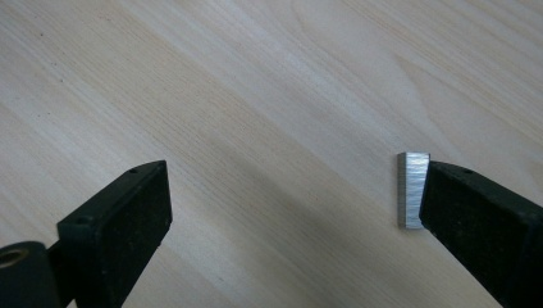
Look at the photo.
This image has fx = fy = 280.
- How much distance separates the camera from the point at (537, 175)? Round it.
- 14 cm
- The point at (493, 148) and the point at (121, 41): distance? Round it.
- 20 cm
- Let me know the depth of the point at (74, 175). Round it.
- 14 cm
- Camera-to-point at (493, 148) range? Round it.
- 14 cm
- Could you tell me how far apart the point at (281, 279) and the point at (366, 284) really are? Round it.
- 4 cm
